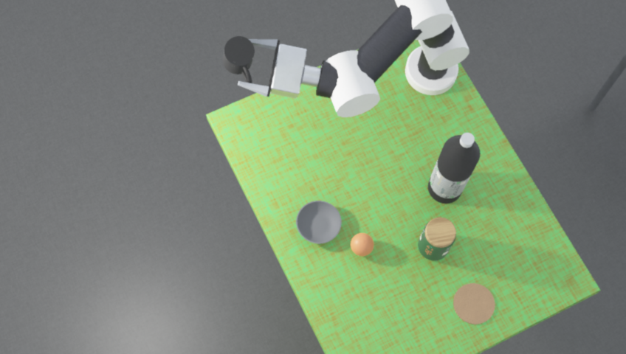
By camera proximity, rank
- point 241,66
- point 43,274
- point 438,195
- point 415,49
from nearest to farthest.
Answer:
point 241,66
point 438,195
point 415,49
point 43,274

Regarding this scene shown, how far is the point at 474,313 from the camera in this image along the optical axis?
226.5 cm

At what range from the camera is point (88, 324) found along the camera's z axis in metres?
3.172

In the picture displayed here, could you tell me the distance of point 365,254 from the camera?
2281mm

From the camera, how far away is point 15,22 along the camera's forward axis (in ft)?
11.748

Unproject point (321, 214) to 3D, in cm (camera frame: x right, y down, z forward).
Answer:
(2.1, 9.5, 234.4)

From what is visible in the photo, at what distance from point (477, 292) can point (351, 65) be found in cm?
65.0

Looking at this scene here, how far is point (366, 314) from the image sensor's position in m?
2.260

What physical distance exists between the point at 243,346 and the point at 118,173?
776 millimetres

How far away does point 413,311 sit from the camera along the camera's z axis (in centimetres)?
226.7

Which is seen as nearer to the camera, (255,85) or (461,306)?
(255,85)

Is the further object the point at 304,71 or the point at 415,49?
the point at 415,49

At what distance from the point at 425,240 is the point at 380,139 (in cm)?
33.4

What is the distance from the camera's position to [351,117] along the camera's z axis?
244.8 centimetres

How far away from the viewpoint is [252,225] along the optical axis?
3.318 metres

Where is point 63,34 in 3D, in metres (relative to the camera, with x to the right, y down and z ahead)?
(-0.951, -0.544, 3.569)

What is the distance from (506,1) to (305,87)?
1.508 m
